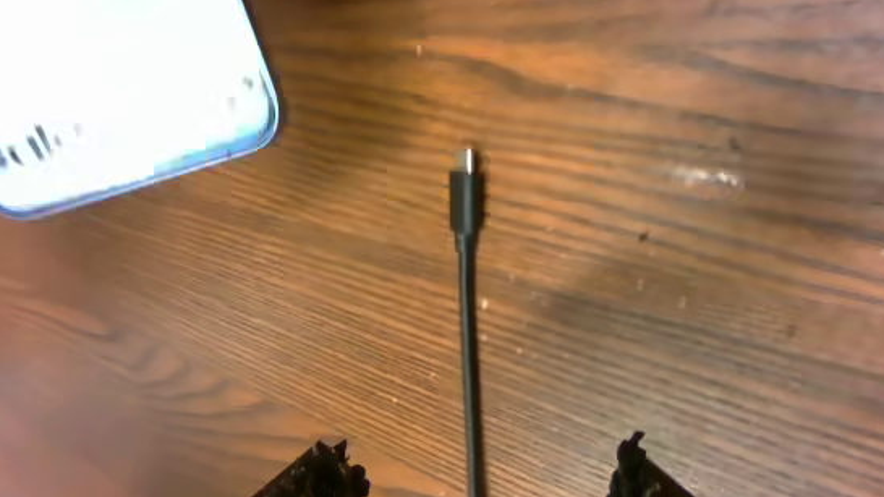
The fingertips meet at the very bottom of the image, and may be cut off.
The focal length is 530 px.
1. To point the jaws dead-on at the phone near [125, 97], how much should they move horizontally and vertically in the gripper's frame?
78 mm left, 61 mm up
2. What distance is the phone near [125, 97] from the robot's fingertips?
Approx. 109 mm
